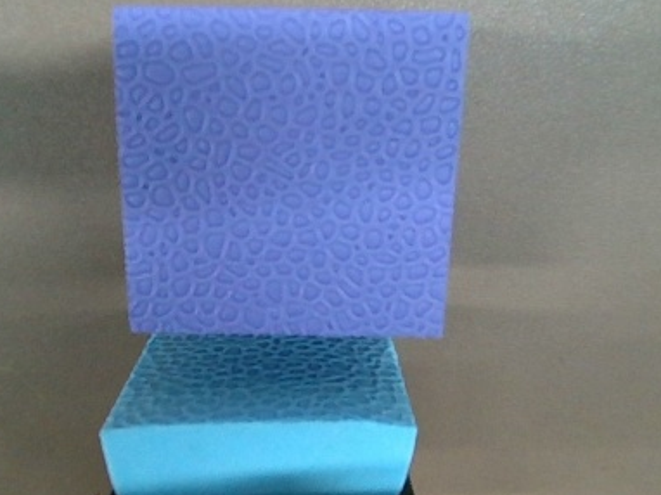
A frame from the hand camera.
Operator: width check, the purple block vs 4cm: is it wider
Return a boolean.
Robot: True
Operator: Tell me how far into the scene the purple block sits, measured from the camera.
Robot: 11.4cm
